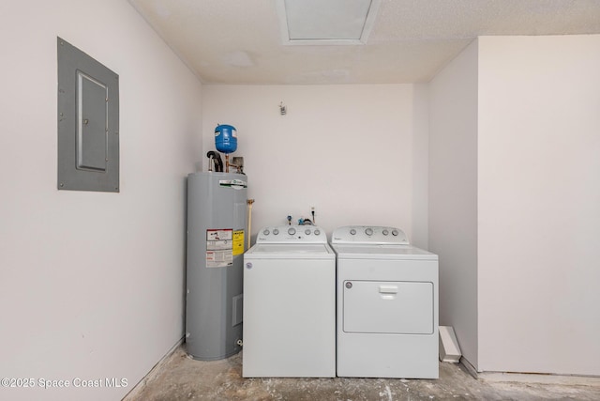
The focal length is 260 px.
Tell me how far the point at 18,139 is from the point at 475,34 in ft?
8.34

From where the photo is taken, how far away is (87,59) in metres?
1.21

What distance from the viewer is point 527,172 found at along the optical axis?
5.88 ft

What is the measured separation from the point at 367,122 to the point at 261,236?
1.50m

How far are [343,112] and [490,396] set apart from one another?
2.41 m

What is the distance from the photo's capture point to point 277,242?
225 cm

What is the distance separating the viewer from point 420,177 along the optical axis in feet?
8.36

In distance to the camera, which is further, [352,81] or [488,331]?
[352,81]

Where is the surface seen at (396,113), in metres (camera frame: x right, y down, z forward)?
(0.94, -0.85, 2.56)

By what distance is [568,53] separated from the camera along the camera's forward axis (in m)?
1.77

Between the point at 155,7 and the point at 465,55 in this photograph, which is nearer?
the point at 155,7

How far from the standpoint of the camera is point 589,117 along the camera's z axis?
69.2 inches

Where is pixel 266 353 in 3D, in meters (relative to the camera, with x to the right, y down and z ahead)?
(-0.22, 1.02, 1.76)

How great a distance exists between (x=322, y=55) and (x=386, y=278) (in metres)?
1.72

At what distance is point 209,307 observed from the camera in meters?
1.99

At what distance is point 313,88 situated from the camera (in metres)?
2.58

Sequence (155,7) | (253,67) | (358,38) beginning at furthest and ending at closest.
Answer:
(253,67) > (358,38) > (155,7)

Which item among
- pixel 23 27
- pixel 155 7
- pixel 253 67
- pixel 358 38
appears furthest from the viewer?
pixel 253 67

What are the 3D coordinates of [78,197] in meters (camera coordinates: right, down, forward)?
(-0.99, -0.01, 1.18)

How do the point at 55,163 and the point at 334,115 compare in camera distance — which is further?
the point at 334,115

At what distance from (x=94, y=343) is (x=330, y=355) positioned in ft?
4.40

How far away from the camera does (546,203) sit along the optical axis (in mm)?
1778

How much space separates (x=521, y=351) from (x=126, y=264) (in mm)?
2585
